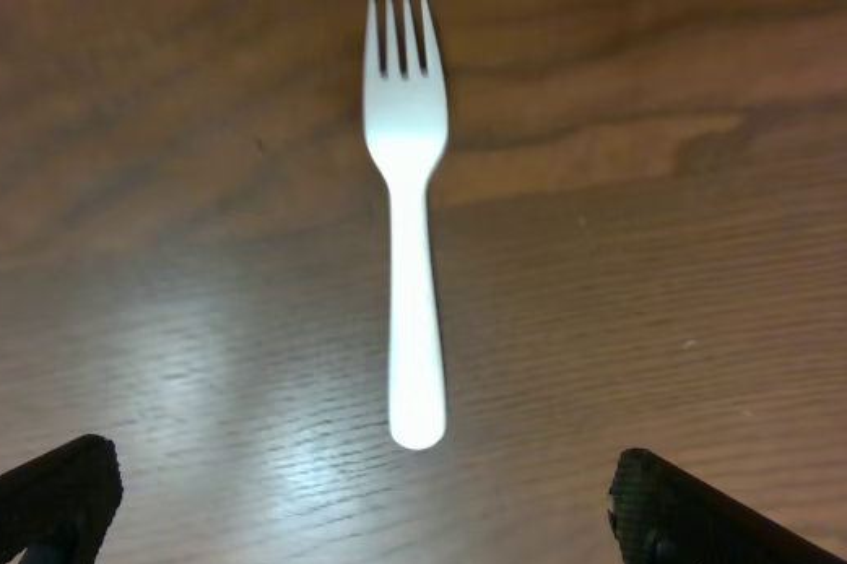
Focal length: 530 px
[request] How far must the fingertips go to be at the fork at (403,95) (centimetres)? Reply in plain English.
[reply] From the end effector fingertips to the fork at (403,95) it is 12.0cm.
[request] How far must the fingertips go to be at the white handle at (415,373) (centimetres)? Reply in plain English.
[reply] From the end effector fingertips to the white handle at (415,373) it is 10.8cm.
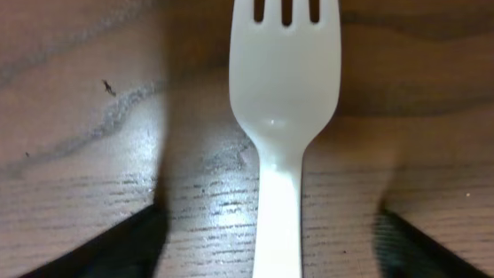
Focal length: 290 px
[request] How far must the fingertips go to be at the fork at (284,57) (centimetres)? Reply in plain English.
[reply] From the end effector fingertips to the fork at (284,57) it is 5.7cm.
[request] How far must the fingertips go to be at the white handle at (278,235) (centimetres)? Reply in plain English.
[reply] From the end effector fingertips to the white handle at (278,235) it is 0.5cm.
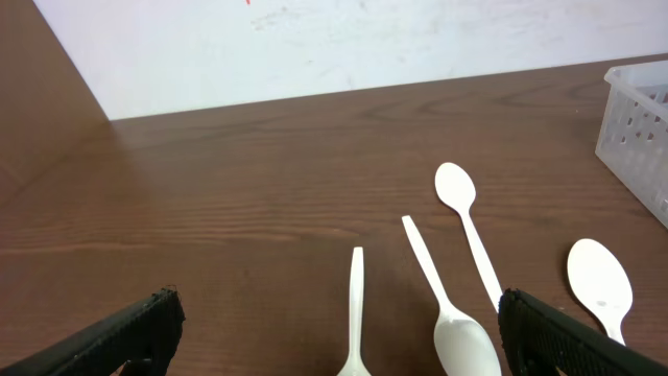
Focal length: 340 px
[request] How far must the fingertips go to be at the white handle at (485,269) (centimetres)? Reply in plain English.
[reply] From the end effector fingertips to the white handle at (485,269) it is 22.0cm.
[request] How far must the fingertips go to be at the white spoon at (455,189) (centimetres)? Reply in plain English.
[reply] From the end effector fingertips to the white spoon at (455,189) it is 28.2cm.
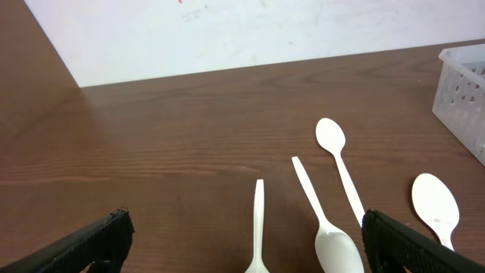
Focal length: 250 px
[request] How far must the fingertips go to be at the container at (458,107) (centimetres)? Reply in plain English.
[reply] From the end effector fingertips to the container at (458,107) it is 34.5cm.
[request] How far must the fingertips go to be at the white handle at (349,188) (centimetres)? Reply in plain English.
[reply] From the end effector fingertips to the white handle at (349,188) it is 22.6cm.
